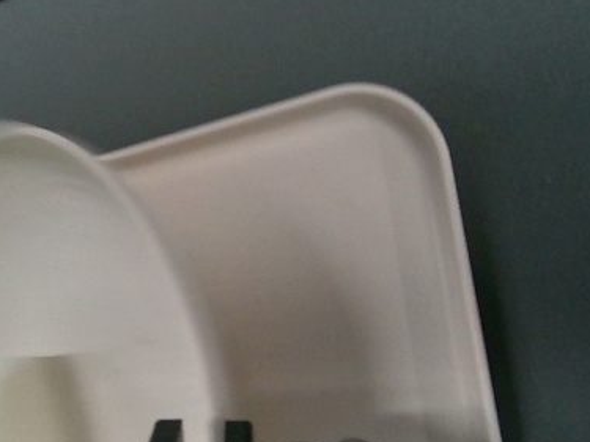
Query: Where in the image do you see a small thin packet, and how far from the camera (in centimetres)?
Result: Not found.
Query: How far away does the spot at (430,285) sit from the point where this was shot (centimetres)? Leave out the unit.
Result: 21.6
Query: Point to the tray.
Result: (350,265)
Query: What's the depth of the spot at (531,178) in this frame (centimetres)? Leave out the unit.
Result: 21.4
